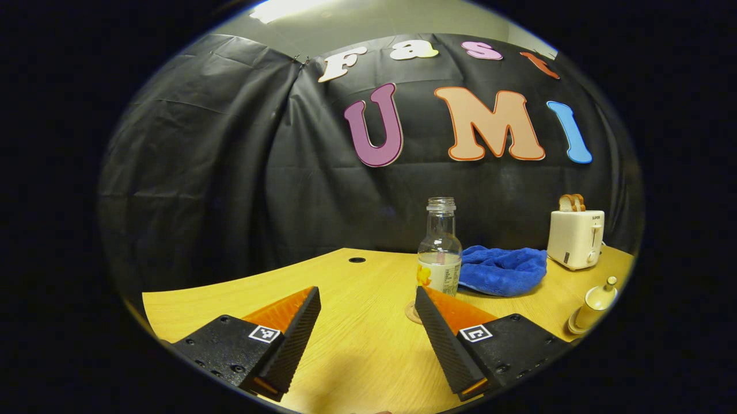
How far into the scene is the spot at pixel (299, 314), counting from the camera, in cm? 9.5 cm.
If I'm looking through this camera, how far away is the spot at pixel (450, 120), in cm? 49.1 cm.
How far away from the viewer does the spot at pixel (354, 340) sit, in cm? 18.2 cm.
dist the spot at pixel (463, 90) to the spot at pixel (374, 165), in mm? 468 mm.
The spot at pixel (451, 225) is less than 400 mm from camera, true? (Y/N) Y.
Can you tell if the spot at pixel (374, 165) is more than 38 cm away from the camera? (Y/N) Y.
